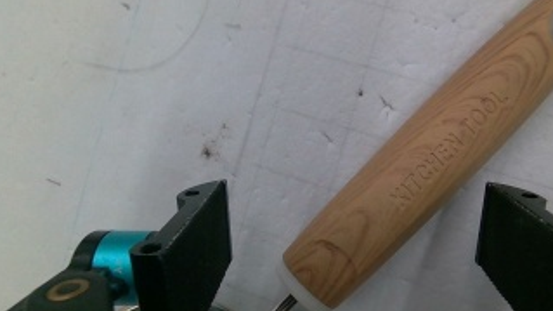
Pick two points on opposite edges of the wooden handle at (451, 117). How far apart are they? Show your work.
True size ≈ 2.2 cm
Edges: (431, 97), (490, 156)
Size in the image = √((490 − 431)² + (156 − 97)²) = 83 px
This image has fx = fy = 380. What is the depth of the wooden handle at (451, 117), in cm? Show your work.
Distance from the camera = focal length × true size ÷ size in the image = 380 × 2.2 ÷ 83 = 10.1 cm
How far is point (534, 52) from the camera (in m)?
0.096
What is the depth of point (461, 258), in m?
0.111
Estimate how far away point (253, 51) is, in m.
0.120
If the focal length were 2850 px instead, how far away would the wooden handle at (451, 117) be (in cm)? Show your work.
Distance from the camera = focal length × true size ÷ size in the image = 2850 × 2.2 ÷ 83 = 75.5 cm
